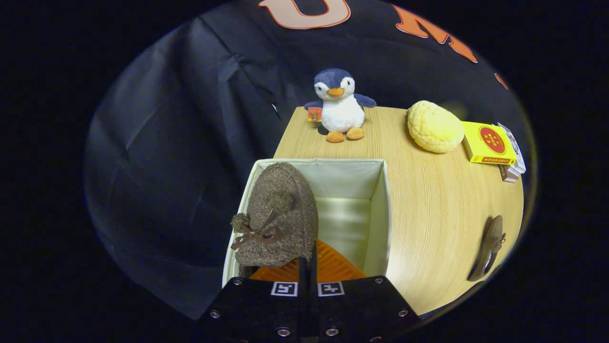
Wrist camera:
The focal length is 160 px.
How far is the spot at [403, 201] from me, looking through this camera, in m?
Around 0.314 metres.
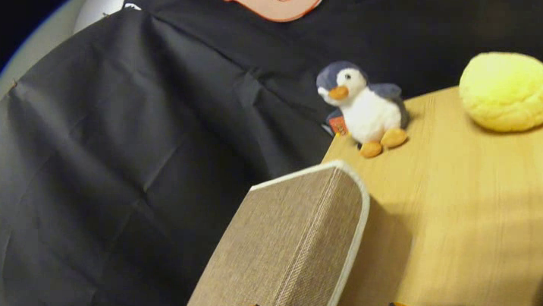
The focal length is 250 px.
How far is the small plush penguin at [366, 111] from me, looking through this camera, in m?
Around 0.491 metres.
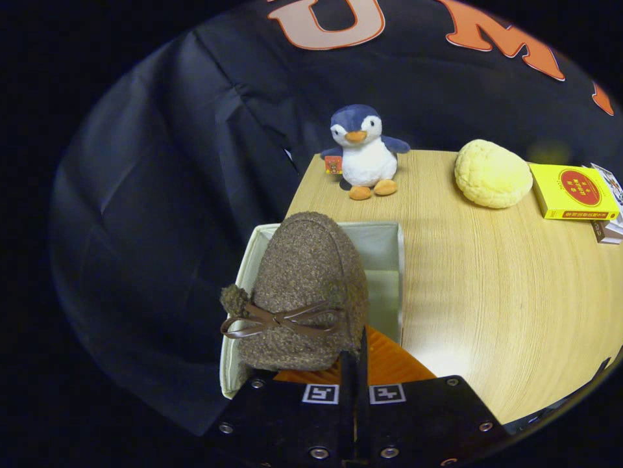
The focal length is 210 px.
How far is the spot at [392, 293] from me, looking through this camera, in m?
Around 0.320 metres.
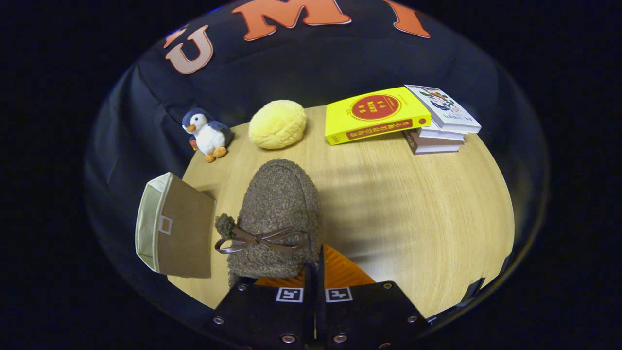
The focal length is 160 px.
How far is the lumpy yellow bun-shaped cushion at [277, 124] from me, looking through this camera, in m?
Around 0.366 metres.
